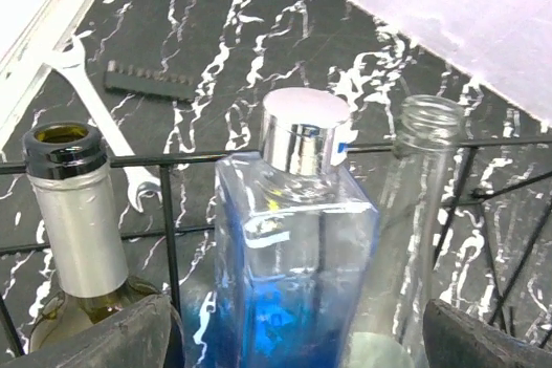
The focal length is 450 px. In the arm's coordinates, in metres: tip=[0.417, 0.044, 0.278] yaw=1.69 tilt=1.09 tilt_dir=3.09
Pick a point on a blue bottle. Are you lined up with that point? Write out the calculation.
Blue bottle: pixel (295, 221)
Spot straight below the gripper: (261, 313)
Gap right in the picture ~ 0.007 m
Gap up in the picture ~ 0.035 m
Picture right, in the arm's axes = (cos(yaw), sin(yaw)) = (cos(1.69), sin(1.69)) = (-0.119, 0.993)
Picture up, in the arm's axes = (-sin(yaw), cos(yaw)) = (-0.993, -0.119)
Move = gap right * picture right + gap up * picture up = 0.007 * (-0.119, 0.993) + 0.035 * (-0.993, -0.119) = (-0.036, 0.003) m
Goal = tip + move = (0.417, 0.044) + (-0.036, 0.003) = (0.381, 0.047) m
Length of the move = sqrt((-0.036)**2 + 0.003**2) = 0.036 m
Lined up (within 0.02 m)? 0.036 >= 0.02, so no
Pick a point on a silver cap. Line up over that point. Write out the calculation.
Silver cap: pixel (305, 112)
Spot straight below the gripper: (261, 313)
Gap right in the picture ~ 0.003 m
Gap up in the picture ~ 0.070 m
Picture right, in the arm's axes = (cos(yaw), sin(yaw)) = (cos(1.69), sin(1.69)) = (-0.119, 0.993)
Picture up, in the arm's axes = (-sin(yaw), cos(yaw)) = (-0.993, -0.119)
Move = gap right * picture right + gap up * picture up = 0.003 * (-0.119, 0.993) + 0.070 * (-0.993, -0.119) = (-0.070, -0.005) m
Goal = tip + move = (0.417, 0.044) + (-0.070, -0.005) = (0.347, 0.039) m
Length of the move = sqrt((-0.070)**2 + (-0.005)**2) = 0.070 m
Already lined up (within 0.02 m)? 0.070 >= 0.02, so no
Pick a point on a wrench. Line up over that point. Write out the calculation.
Wrench: pixel (64, 60)
Spot straight below the gripper: (261, 313)
Gap right in the picture ~ -0.129 m
Gap up in the picture ~ 0.218 m
Picture right, in the arm's axes = (cos(yaw), sin(yaw)) = (cos(1.69), sin(1.69)) = (-0.119, 0.993)
Picture up, in the arm's axes = (-sin(yaw), cos(yaw)) = (-0.993, -0.119)
Move = gap right * picture right + gap up * picture up = -0.129 * (-0.119, 0.993) + 0.218 * (-0.993, -0.119) = (-0.201, -0.154) m
Goal = tip + move = (0.417, 0.044) + (-0.201, -0.154) = (0.216, -0.110) m
Length of the move = sqrt((-0.201)**2 + (-0.154)**2) = 0.253 m
Already lined up (within 0.02 m)? 0.253 >= 0.02, so no
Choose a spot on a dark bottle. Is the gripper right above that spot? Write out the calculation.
Dark bottle: pixel (67, 165)
Spot straight below the gripper: (261, 313)
Gap right in the picture ~ -0.078 m
Gap up in the picture ~ 0.051 m
Picture right, in the arm's axes = (cos(yaw), sin(yaw)) = (cos(1.69), sin(1.69)) = (-0.119, 0.993)
Picture up, in the arm's axes = (-sin(yaw), cos(yaw)) = (-0.993, -0.119)
Move = gap right * picture right + gap up * picture up = -0.078 * (-0.119, 0.993) + 0.051 * (-0.993, -0.119) = (-0.041, -0.084) m
Goal = tip + move = (0.417, 0.044) + (-0.041, -0.084) = (0.376, -0.040) m
Length of the move = sqrt((-0.041)**2 + (-0.084)**2) = 0.093 m
Lined up (within 0.02 m)? 0.093 >= 0.02, so no
